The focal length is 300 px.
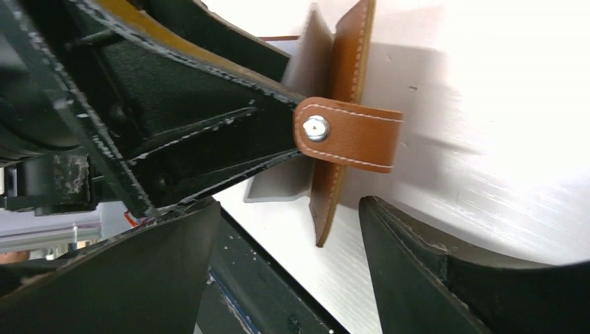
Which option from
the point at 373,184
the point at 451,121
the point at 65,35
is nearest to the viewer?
the point at 65,35

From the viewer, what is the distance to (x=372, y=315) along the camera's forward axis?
0.553 feet

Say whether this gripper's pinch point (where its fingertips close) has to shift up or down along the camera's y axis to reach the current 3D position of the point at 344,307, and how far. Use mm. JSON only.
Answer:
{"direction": "down", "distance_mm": 69}

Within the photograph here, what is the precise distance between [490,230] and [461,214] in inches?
0.50

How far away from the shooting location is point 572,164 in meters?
0.108

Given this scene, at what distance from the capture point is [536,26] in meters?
0.115

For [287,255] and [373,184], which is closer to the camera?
[373,184]

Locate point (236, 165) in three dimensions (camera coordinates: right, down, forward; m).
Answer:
(-0.023, 0.000, 0.124)

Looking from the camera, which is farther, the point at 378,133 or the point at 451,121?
the point at 451,121

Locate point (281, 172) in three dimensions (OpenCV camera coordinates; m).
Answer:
(-0.006, 0.004, 0.163)

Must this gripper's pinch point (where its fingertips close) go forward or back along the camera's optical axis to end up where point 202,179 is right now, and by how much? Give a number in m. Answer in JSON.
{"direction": "back", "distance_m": 0.026}

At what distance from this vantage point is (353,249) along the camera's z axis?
0.178 m

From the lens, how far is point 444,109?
0.140 m

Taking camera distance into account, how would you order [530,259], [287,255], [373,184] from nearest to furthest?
[530,259]
[373,184]
[287,255]

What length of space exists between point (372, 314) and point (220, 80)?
148 millimetres

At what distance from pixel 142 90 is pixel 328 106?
0.067 metres

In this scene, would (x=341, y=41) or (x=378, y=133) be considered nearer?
(x=378, y=133)

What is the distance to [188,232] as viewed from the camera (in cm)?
10.9

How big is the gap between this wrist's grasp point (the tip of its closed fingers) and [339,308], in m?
0.086

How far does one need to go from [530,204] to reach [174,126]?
14.2 centimetres

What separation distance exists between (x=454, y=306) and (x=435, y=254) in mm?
14

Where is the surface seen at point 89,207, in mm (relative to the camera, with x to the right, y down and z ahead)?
(-237, 49, 347)

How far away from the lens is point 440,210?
0.142 m

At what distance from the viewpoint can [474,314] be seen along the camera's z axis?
5.9 cm

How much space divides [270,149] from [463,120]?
8.8cm

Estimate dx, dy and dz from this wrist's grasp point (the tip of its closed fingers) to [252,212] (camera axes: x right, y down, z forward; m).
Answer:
(-0.032, 0.021, 0.103)

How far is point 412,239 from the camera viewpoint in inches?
3.48
